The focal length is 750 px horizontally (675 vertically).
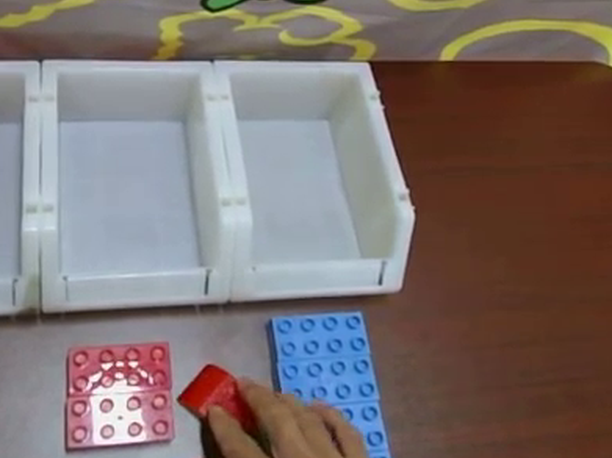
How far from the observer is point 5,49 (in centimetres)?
55.2

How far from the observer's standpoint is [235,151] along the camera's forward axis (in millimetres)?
493

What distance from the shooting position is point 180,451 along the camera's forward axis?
485 millimetres

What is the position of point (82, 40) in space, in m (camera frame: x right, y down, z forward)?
(-0.176, -0.163, 0.558)

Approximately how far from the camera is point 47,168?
456 millimetres

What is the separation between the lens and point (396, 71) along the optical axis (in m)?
0.702

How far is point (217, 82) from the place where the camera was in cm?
51.5

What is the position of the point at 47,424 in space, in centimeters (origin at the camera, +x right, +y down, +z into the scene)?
(-15.8, 13.1, 46.6)

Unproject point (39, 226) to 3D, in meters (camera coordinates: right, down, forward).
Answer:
(-0.160, -0.001, 0.440)

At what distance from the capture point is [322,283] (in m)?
0.526

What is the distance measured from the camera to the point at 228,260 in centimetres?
48.4

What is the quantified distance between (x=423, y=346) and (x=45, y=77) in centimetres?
33.6

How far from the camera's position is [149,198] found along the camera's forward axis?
550 millimetres
